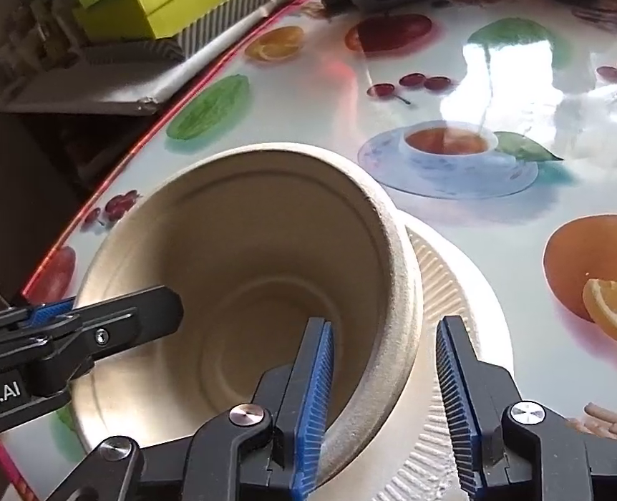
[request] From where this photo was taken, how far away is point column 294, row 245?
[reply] 17.3 centimetres
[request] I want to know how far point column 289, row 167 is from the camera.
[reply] 16.1 centimetres
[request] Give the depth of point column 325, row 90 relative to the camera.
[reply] 33.4 centimetres
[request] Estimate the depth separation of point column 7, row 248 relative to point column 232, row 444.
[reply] 87.9 centimetres
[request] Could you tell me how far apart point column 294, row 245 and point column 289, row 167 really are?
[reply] 3.1 centimetres
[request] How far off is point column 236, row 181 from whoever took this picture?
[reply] 17.2 centimetres
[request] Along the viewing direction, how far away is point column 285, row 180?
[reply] 16.5 centimetres
